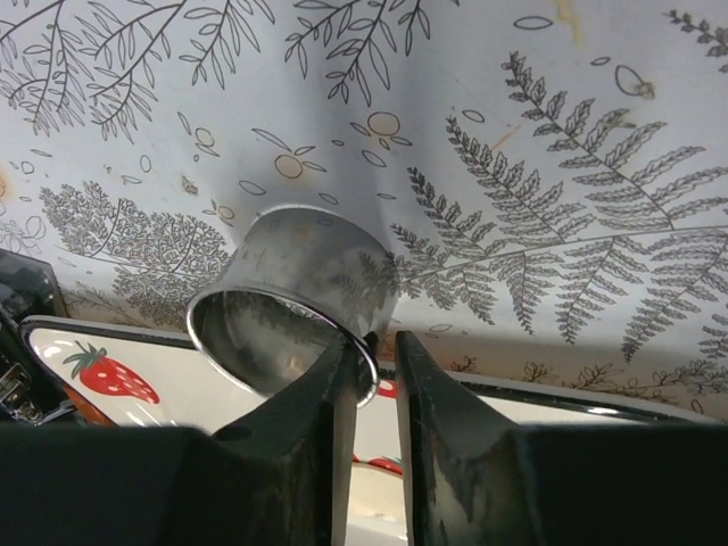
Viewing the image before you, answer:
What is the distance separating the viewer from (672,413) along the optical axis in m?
0.14

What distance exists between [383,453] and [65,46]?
0.22m

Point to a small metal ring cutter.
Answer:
[290,284]

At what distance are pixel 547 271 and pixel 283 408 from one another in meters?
0.09

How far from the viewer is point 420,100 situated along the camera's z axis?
0.365 ft

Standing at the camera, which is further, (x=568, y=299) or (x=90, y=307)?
(x=90, y=307)

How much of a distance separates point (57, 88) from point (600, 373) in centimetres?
19.1

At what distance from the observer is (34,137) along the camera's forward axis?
0.558ft

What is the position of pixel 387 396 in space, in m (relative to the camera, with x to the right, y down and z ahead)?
(0.010, 0.053, 0.210)

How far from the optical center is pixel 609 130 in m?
0.10

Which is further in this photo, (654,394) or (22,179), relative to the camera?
(22,179)

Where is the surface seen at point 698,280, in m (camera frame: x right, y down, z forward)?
(0.084, 0.002, 0.120)

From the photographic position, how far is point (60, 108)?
0.15 metres

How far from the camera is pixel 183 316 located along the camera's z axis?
9.02 inches

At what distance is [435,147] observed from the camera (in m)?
0.12

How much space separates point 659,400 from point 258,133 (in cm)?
15.2

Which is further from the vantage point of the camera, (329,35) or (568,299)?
(568,299)

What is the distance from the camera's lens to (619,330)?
142mm
